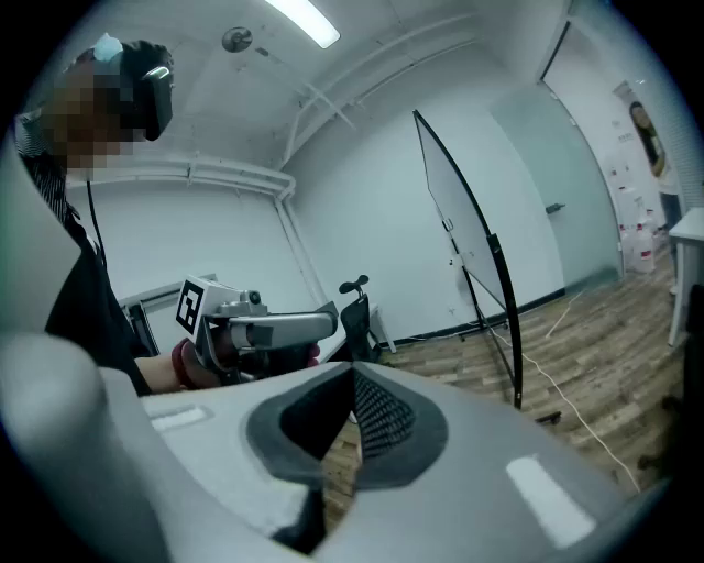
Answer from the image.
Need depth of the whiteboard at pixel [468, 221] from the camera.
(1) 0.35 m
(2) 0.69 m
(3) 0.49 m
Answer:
(2)
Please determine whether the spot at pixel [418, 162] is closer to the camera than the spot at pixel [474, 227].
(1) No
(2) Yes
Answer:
(1)
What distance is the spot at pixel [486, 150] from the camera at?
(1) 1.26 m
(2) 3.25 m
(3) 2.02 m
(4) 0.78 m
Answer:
(1)
